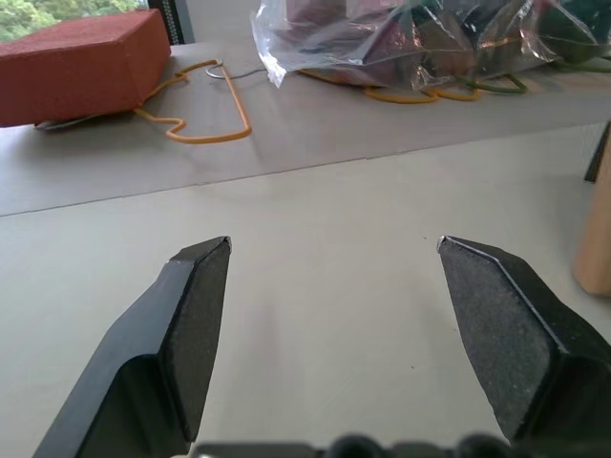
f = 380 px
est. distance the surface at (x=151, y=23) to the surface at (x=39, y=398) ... 32.1 cm
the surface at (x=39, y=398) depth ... 12.0 cm
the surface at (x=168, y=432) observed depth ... 6.6 cm
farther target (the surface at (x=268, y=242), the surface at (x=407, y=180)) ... The surface at (x=407, y=180)
